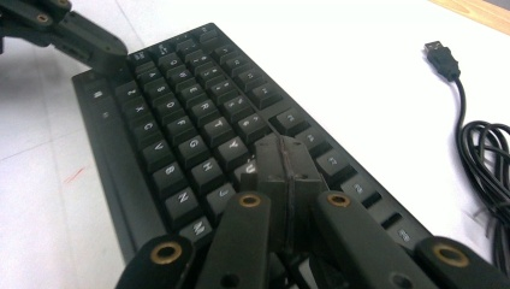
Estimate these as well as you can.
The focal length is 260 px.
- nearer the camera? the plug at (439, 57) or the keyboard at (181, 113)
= keyboard
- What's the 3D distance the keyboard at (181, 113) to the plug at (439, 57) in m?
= 0.213
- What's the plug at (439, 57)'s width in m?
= 0.016
